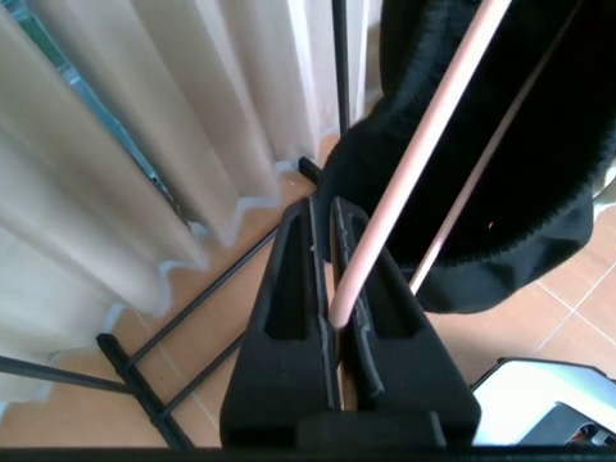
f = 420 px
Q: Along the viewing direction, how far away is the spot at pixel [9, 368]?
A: 63.0 centimeters.
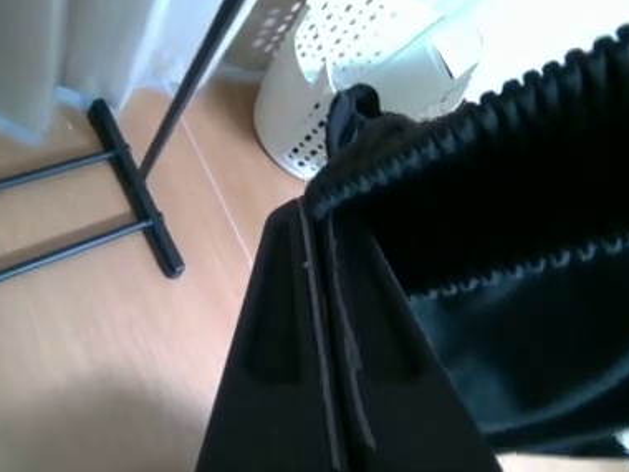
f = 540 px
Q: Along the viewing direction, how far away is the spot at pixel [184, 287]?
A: 110.1 centimeters.
